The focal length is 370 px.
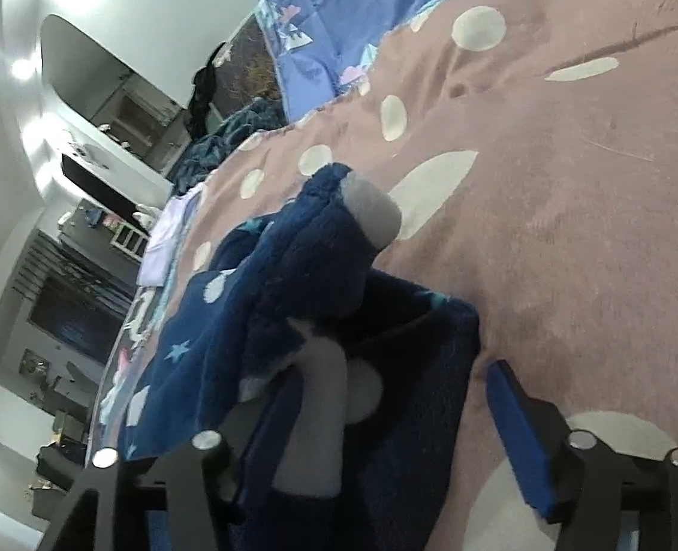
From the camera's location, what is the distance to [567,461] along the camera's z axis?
0.196 ft

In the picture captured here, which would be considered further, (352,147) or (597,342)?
(352,147)

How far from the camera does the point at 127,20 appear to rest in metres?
1.310

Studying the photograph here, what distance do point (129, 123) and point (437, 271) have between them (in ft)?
13.806

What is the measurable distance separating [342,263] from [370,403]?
0.047 meters

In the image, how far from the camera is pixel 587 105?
0.457 feet

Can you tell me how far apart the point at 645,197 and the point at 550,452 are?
0.301ft

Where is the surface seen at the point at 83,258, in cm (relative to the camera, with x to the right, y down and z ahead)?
(-317.5, -20.1, 375.4)

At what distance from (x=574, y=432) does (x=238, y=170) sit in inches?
34.64

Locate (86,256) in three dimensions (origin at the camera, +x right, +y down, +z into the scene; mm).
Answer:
(-3138, -216, 3774)

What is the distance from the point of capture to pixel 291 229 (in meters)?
0.108

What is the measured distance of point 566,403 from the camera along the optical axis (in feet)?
0.259

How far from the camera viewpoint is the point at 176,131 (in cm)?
349.1

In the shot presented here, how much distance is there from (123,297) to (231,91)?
3.722m

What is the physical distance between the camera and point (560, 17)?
0.264 meters

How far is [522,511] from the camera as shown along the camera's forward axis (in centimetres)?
7.2

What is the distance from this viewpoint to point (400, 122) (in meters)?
0.492

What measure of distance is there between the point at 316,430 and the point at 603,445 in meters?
0.080

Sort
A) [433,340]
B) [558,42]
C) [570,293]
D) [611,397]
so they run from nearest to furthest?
[611,397] → [570,293] → [433,340] → [558,42]

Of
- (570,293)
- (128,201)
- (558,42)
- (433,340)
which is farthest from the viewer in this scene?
(128,201)

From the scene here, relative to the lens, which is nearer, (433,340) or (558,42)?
(433,340)

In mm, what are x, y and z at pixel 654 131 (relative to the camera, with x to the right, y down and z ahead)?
(125, -60, 100)

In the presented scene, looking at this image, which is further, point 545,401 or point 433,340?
point 433,340
